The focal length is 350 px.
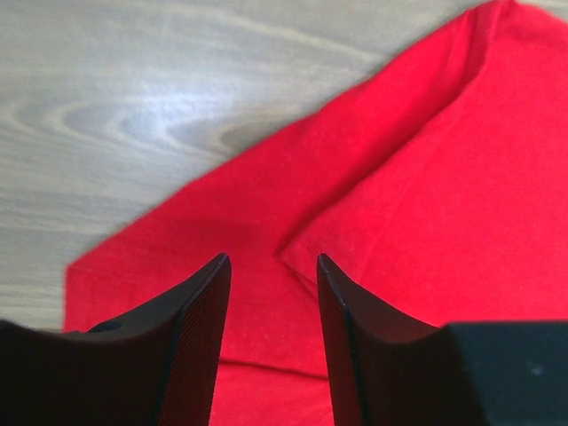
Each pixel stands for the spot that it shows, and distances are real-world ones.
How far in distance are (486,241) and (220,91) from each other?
0.596 feet

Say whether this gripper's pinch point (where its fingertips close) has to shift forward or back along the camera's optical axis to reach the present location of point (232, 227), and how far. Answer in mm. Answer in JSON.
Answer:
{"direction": "forward", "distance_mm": 40}

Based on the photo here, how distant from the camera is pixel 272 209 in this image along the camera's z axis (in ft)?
0.626

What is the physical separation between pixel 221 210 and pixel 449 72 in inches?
5.69

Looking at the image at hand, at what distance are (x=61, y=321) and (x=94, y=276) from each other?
1.34 inches

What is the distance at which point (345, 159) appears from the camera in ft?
0.623

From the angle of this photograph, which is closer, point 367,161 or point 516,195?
point 367,161

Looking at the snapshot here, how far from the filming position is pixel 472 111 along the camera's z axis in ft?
0.638

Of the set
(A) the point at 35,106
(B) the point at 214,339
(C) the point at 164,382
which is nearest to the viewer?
(C) the point at 164,382

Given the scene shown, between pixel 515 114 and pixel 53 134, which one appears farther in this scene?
pixel 515 114

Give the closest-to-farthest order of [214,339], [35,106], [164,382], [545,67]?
[164,382] → [214,339] → [35,106] → [545,67]

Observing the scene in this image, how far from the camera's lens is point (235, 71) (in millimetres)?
176

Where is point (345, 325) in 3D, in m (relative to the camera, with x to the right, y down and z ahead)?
(0.013, 0.024, 0.076)

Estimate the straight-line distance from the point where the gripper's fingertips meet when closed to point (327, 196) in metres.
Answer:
0.061

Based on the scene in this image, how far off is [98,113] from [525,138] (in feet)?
0.786

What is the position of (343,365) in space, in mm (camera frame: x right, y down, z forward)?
(12, 30, 71)

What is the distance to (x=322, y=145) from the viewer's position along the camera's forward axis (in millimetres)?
186

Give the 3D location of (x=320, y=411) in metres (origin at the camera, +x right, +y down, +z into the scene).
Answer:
(0.022, 0.124, 0.221)

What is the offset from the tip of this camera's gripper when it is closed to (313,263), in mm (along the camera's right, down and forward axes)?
(22, 7, 49)

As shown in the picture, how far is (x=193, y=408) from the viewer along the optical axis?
8.5 cm

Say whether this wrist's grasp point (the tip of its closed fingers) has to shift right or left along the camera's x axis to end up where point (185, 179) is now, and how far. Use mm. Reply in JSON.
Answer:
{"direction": "left", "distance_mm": 47}

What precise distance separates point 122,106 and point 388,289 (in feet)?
0.587

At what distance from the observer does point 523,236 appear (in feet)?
0.717

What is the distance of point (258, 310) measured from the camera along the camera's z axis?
201 mm

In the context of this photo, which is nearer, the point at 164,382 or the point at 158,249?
the point at 164,382

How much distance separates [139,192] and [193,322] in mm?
119

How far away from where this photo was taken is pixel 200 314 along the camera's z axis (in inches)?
3.57
